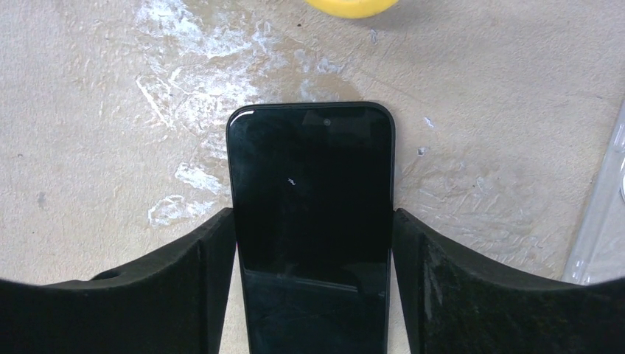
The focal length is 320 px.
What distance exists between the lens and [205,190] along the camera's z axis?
150 millimetres

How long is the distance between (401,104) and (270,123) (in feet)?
0.19

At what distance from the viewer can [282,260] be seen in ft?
0.50

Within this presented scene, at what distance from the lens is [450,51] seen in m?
0.13

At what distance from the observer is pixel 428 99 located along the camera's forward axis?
13.9 centimetres

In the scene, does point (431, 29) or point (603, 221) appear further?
point (603, 221)

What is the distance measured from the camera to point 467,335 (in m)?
0.07

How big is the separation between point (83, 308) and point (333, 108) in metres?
0.11

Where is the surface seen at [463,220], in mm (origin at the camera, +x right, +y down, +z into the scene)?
(70, 18, 153)

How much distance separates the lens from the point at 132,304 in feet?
0.21

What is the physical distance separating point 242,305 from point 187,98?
105 mm

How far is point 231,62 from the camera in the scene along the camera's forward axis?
5.35 inches

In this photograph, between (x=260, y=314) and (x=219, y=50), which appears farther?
(x=260, y=314)

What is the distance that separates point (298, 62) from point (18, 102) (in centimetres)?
12.6

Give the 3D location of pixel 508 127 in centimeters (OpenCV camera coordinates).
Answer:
(8.5, -2.4, 14.2)

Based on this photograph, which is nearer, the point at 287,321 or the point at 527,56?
the point at 527,56

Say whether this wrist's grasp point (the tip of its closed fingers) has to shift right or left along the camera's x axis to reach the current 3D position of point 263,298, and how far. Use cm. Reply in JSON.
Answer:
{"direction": "left", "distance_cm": 2.6}

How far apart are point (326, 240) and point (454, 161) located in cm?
6.9

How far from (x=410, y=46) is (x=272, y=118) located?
66 mm

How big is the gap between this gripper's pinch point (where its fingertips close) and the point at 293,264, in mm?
26

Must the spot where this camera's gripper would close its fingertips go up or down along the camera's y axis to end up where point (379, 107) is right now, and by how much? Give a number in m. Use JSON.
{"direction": "up", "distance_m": 0.047}

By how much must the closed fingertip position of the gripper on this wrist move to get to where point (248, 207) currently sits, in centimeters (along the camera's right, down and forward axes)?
(-3.1, -0.4, -0.3)

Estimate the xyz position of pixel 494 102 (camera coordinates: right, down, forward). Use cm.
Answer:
(7.7, -3.5, 13.9)

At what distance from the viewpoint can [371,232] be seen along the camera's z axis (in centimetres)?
14.7

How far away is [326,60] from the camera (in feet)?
0.44
